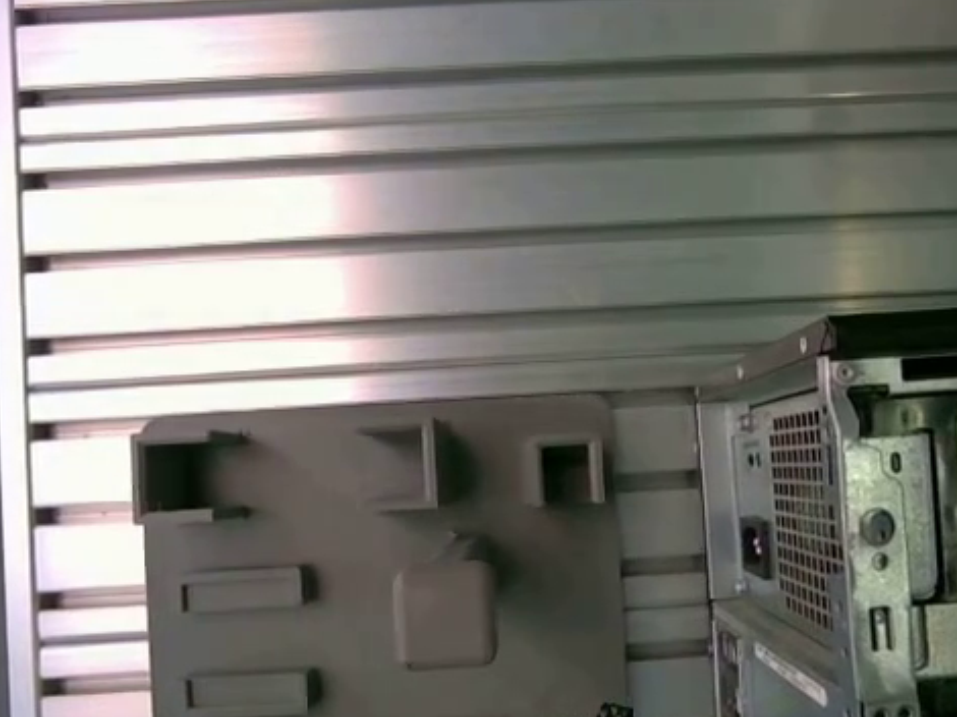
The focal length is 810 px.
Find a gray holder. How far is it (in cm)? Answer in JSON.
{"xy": [343, 650], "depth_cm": 36.9}
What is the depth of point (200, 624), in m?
0.368
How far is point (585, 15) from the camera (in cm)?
38.8
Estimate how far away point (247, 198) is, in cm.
38.3
